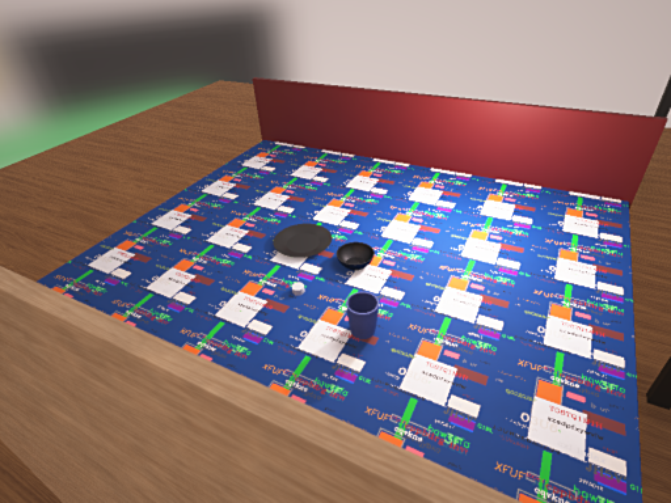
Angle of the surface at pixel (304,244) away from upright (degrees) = 89 degrees
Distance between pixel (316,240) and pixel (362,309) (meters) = 0.371 m
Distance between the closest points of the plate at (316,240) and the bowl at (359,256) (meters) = 0.052 m
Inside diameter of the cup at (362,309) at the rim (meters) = 0.067 m
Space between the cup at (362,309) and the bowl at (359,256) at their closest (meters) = 0.168 m
